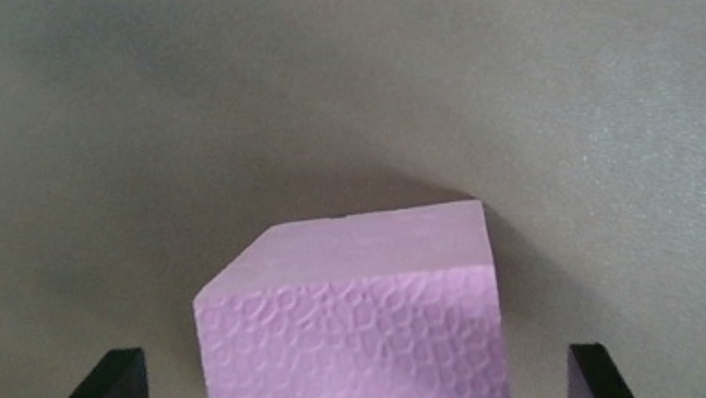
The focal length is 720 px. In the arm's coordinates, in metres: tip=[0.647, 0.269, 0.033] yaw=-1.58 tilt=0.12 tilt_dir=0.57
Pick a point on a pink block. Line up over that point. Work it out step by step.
Pink block: pixel (366, 380)
Where the gripper would land: (360, 356)
Offset right in the image ~ 0.006 m
Offset up in the image ~ 0.008 m (measured in the arm's xy plane; from this camera angle, the point appears below the landing spot)
Image right, in the arm's axes = (cos(yaw), sin(yaw)) = (cos(-1.58), sin(-1.58)) = (-0.009, -1.000)
Image up, in the arm's axes = (-sin(yaw), cos(yaw)) = (1.000, -0.009)
Move = offset right * image right + offset up * image up = 0.006 * (-0.009, -1.000) + 0.008 * (1.000, -0.009) = (0.008, -0.006) m
New position = tip + move = (0.647, 0.269) + (0.008, -0.006) = (0.655, 0.263) m
Distance to move = sqrt(0.008**2 + (-0.006)**2) = 0.010 m
Lined up before the move (within 0.02 m)? 0.010 < 0.02, so yes
